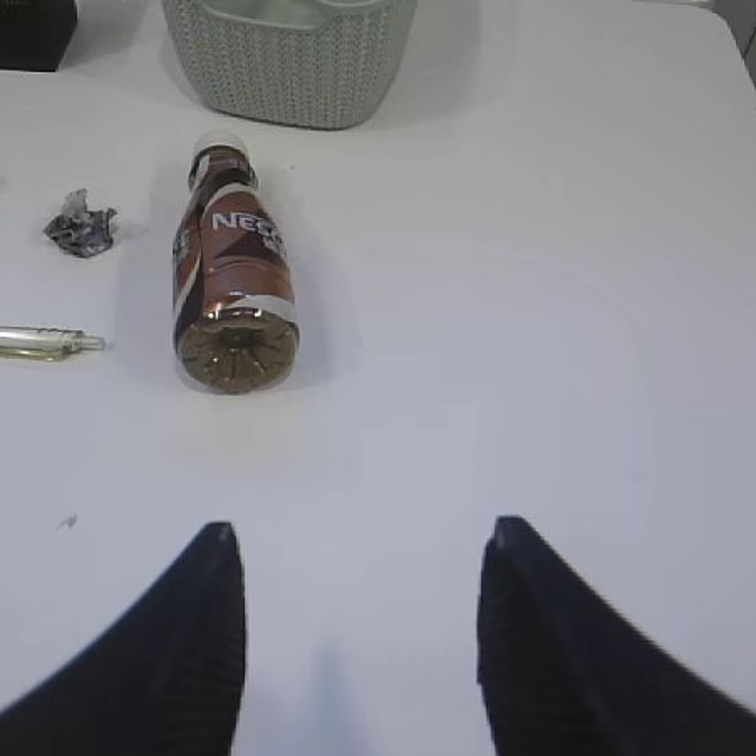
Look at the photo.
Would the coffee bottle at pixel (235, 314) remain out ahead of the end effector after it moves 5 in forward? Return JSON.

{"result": true}

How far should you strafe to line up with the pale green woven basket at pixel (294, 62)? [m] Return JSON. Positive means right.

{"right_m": -0.030}

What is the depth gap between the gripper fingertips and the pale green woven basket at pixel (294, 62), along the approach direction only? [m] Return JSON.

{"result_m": 0.426}

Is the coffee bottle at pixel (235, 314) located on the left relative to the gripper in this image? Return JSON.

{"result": true}

